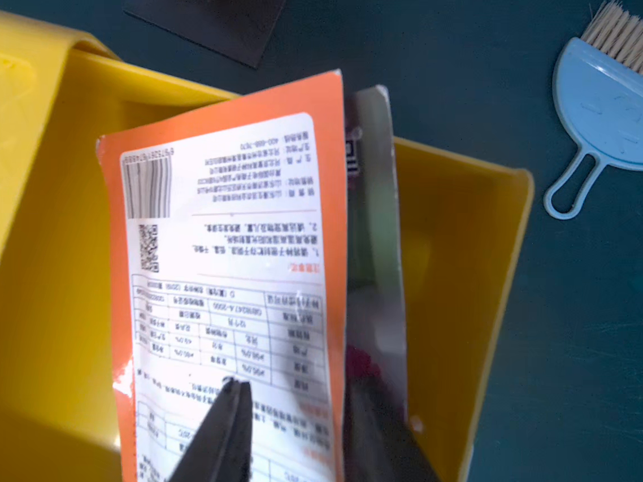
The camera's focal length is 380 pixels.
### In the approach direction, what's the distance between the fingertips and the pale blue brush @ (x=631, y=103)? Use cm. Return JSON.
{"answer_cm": 23.5}

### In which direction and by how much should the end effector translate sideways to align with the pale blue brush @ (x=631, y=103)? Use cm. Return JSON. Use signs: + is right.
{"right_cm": 25.8}

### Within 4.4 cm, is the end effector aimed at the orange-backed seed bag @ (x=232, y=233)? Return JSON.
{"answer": true}

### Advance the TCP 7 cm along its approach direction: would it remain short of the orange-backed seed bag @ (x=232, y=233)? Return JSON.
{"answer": false}

